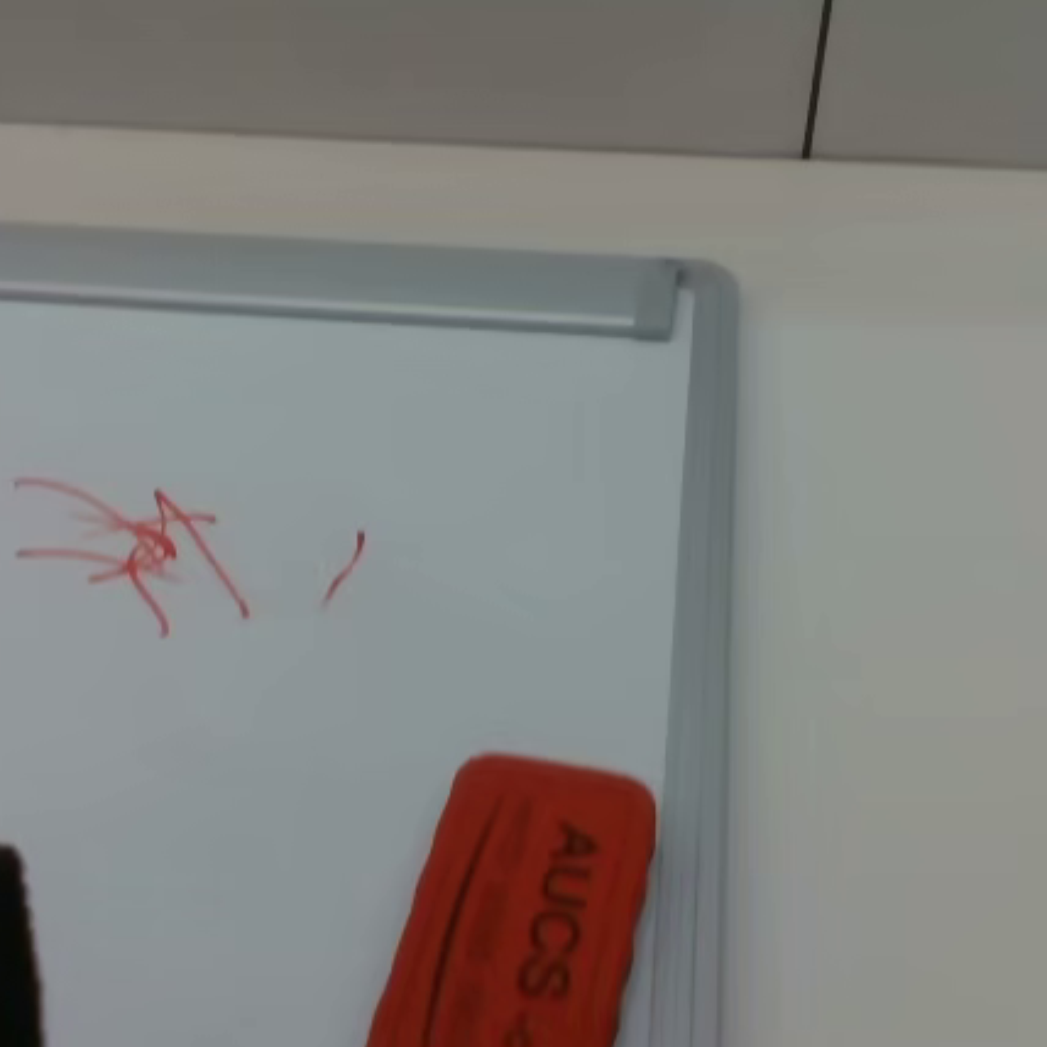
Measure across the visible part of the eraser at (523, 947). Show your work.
True span ≈ 5.8 cm
Edges: (408, 924), (628, 968)
Span in the image = √((628 − 408)² + (968 − 924)²) = 224 px
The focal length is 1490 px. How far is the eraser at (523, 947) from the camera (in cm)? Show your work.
Depth = focal length × true span / span in the image = 1490 × 5.8 / 224 = 38.6 cm
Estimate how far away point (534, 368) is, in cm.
56.0
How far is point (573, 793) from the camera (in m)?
0.41
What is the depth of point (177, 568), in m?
0.49
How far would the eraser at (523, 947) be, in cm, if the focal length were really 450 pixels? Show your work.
Depth = focal length × true span / span in the image = 450 × 5.8 / 224 = 11.7 cm
